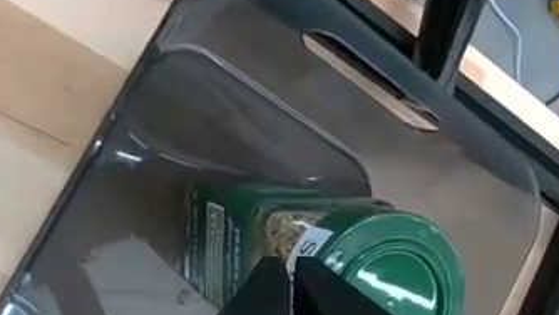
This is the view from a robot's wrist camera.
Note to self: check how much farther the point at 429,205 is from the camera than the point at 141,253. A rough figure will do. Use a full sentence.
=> The extra depth of the point at 429,205 over the point at 141,253 is 5 centimeters.
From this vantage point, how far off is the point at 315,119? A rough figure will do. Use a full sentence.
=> Judging by eye, the point at 315,119 is 24 centimeters from the camera.
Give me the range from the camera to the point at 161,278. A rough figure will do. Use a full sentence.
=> From where the picture was taken, the point at 161,278 is about 21 centimeters away.
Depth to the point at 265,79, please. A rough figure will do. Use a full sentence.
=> The distance between the lens and the point at 265,79 is 23 centimeters.
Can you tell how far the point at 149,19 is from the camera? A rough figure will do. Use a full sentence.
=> The scene depth at the point at 149,19 is 21 centimeters.
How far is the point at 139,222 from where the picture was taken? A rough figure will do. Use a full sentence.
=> The distance between the lens and the point at 139,222 is 21 centimeters.
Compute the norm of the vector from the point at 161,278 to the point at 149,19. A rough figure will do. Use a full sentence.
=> The distance from the point at 161,278 to the point at 149,19 is 10 centimeters.
